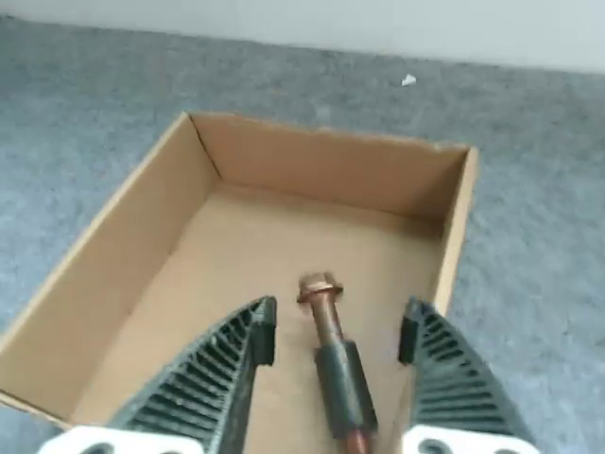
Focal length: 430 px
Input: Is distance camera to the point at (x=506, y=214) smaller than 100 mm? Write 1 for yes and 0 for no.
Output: 0
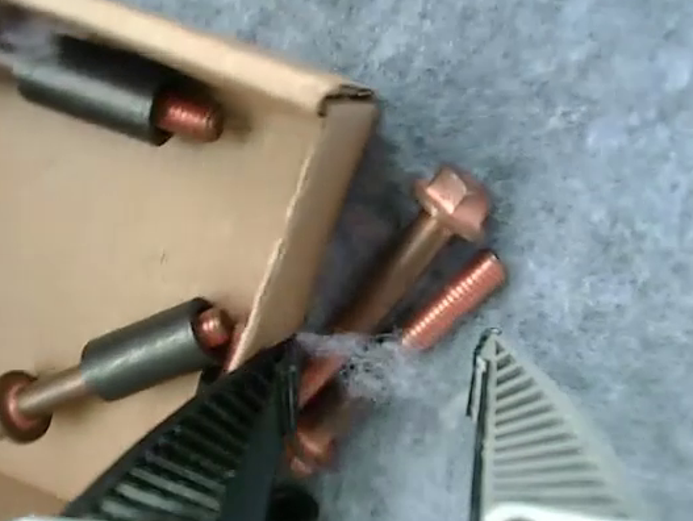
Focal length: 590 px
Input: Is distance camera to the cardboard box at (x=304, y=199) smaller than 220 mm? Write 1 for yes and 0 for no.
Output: 1
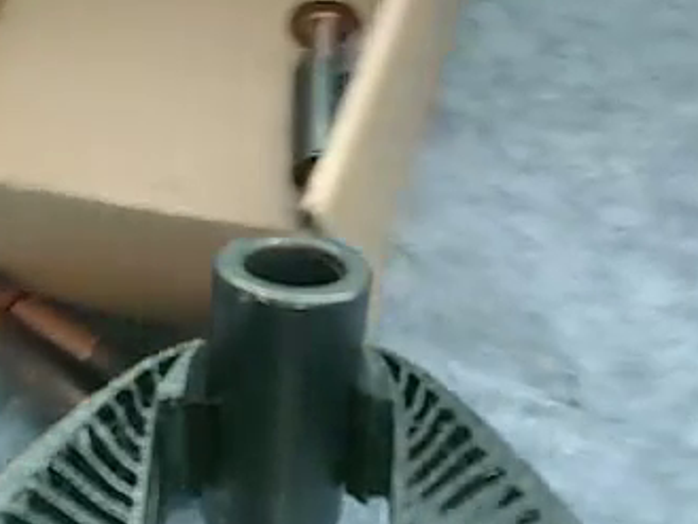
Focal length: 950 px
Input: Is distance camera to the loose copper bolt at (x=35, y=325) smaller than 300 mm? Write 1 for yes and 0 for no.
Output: 1
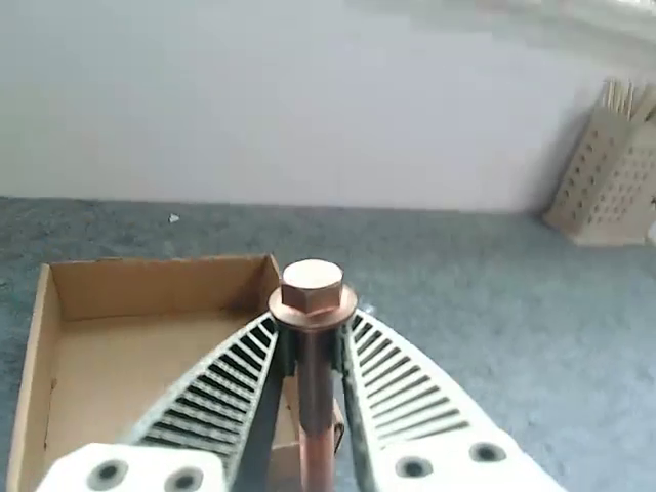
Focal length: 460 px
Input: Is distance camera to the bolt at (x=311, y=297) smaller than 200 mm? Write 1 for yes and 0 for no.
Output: 1
